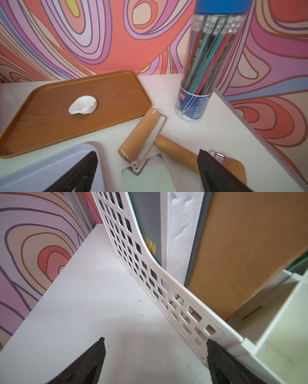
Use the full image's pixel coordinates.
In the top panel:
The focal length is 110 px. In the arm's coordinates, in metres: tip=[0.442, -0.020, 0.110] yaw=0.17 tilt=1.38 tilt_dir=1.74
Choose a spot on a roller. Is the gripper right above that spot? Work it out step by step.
Roller: at (139, 134)
Spot straight below the gripper: (148, 191)
Gap right in the image ≈ -0.019 m
Gap up in the image ≈ 0.074 m
Image right, in the arm's axes = (cos(yaw), sin(yaw)) = (cos(0.17), sin(0.17)) = (0.986, 0.169)
Image up, in the arm's axes = (-sin(yaw), cos(yaw)) = (-0.169, 0.986)
Move = gap right × image right + gap up × image up = -0.019 × (0.986, 0.169) + 0.074 × (-0.169, 0.986) = (-0.031, 0.070) m
New position = tip + move = (0.442, -0.020) + (-0.031, 0.070) = (0.411, 0.050) m
Length of the move = √((-0.031)² + 0.070²) = 0.077 m
Lined up (within 0.02 m)? 0.077 ≥ 0.02, so no
